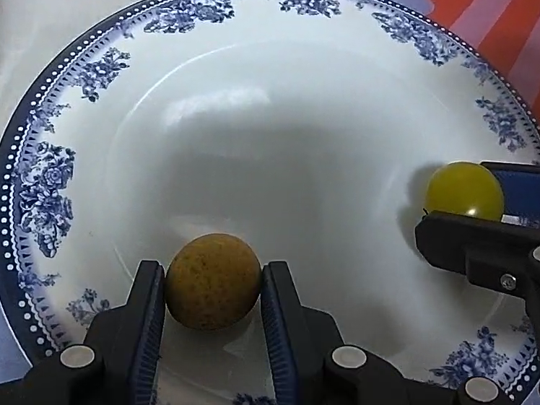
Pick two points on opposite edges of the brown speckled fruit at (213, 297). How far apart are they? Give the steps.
Actual span ~ 2.7 cm
Edge pixels: (213, 233), (213, 332)
Span in the image = 332 - 233 = 99 px
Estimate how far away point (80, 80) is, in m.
0.173
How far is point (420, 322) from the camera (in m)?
0.120
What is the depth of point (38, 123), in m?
0.158
